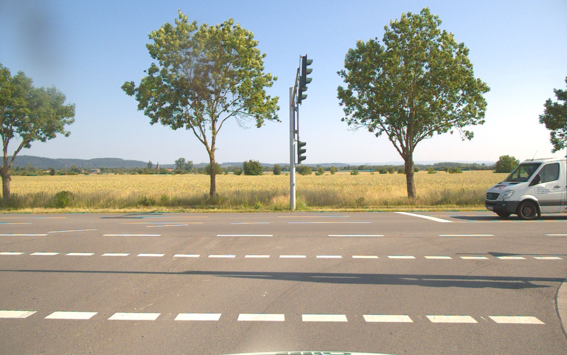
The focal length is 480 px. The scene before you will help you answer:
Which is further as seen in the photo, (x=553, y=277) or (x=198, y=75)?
(x=198, y=75)

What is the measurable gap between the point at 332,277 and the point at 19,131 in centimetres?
3561

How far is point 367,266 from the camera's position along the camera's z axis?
8129mm

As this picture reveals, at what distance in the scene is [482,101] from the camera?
3303 centimetres

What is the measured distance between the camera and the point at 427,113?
3179 centimetres

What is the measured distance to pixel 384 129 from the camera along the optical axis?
112 feet

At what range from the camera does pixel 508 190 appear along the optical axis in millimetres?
18151

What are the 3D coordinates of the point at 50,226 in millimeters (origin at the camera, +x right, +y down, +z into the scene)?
(-7751, 1615, 15582)

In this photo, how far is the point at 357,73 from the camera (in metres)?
32.2

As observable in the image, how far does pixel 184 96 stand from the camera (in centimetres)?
3643

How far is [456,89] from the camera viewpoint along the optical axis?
30.6 meters

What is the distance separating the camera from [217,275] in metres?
7.35

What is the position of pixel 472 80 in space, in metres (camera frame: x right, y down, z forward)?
(12.36, -6.02, 32.01)

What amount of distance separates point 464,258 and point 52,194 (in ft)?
121

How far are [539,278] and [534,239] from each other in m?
5.26

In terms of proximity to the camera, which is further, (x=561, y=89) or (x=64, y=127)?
(x=64, y=127)

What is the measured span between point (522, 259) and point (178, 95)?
31104 millimetres

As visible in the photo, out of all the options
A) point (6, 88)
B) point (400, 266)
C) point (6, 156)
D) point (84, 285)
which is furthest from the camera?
point (6, 156)

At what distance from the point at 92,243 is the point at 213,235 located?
9.93 ft

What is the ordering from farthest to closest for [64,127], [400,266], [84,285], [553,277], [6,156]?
1. [64,127]
2. [6,156]
3. [400,266]
4. [553,277]
5. [84,285]

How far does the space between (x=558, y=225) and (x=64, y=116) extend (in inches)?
1281

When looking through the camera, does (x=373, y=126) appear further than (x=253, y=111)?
Yes

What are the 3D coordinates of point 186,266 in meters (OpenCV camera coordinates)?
(-1.75, 1.50, 8.22)
